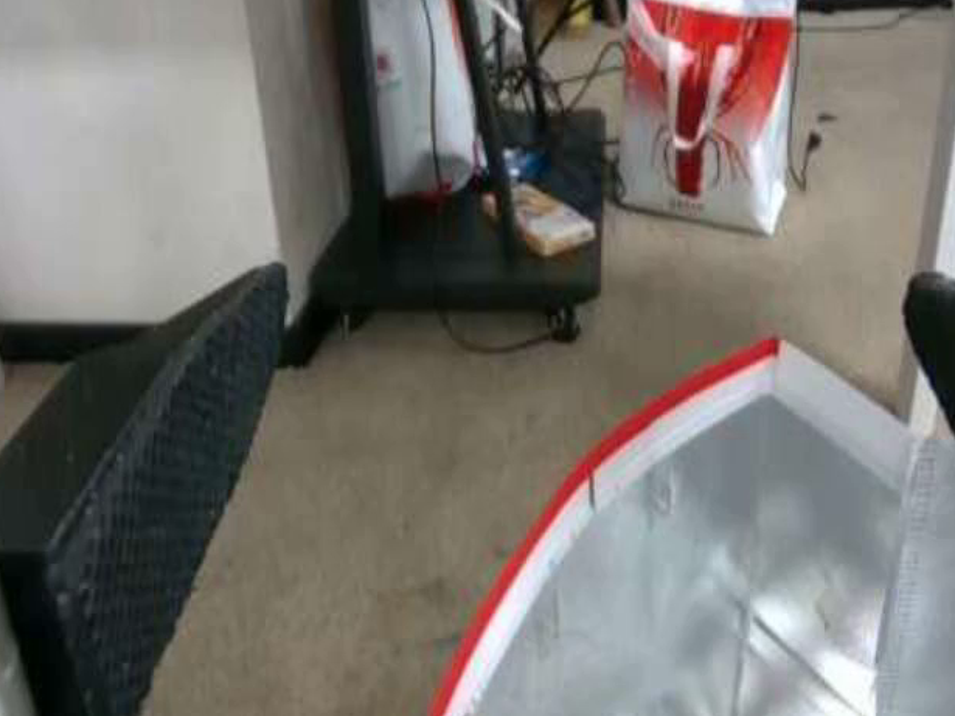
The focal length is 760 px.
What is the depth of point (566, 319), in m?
1.05
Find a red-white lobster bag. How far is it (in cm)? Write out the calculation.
Location: (705, 134)
Endpoints: (624, 100), (789, 110)
Size in pixels = √((789 - 624)² + (110 - 100)²) = 165 px
Real size ≈ 27.5 cm
Depth = focal length × real size / size in pixels = 760 × 27.5 / 165 = 126.7 cm
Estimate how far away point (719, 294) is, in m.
1.14
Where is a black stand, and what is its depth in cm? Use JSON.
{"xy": [399, 255], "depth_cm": 108.5}
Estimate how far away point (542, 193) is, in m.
1.21
